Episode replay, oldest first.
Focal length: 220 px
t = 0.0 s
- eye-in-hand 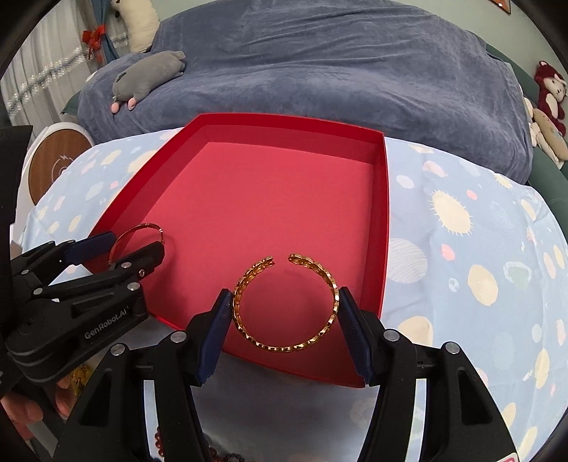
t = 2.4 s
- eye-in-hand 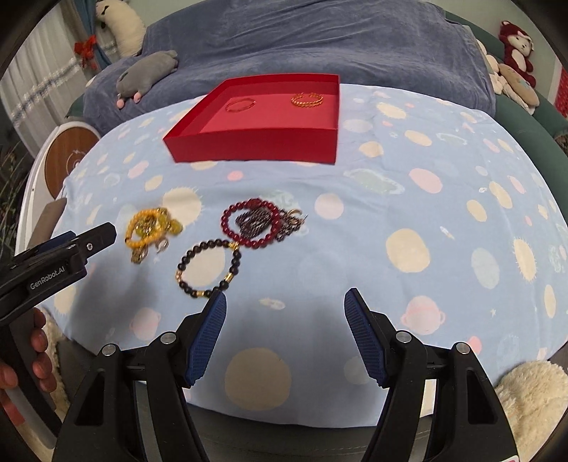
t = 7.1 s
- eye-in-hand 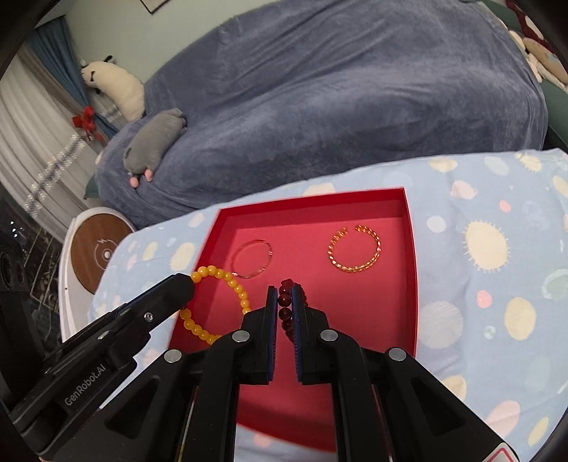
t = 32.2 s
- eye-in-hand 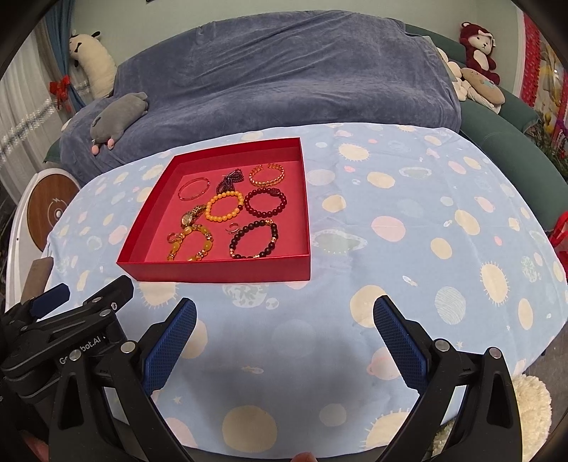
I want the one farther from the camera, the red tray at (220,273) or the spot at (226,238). the spot at (226,238)
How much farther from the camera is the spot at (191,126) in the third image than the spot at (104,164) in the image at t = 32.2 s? 22.8 cm
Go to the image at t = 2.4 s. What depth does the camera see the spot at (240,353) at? approx. 15.6 cm
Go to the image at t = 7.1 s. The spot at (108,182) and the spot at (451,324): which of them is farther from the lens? the spot at (108,182)
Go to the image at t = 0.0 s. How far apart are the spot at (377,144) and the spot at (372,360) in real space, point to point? approx. 23.0 cm
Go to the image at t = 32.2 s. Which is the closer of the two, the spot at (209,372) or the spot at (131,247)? the spot at (209,372)
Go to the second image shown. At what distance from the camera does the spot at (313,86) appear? approx. 36.3 cm
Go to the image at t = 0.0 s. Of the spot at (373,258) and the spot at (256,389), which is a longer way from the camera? the spot at (373,258)
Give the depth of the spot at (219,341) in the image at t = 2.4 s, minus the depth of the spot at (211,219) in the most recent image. -14.7 cm
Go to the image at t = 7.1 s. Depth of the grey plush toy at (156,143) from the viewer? approx. 88.8 cm
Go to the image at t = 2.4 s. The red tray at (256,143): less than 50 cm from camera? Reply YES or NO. YES
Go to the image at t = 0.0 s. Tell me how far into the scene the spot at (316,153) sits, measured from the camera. approx. 25.9 cm
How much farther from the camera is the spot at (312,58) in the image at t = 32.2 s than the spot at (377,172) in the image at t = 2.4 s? 65.5 cm
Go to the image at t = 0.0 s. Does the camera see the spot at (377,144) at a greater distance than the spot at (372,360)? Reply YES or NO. YES
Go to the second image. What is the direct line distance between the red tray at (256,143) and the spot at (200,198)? approx. 9.4 cm
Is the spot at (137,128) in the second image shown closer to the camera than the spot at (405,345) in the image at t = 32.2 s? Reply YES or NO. NO
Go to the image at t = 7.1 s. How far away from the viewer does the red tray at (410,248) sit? approx. 17.5 cm
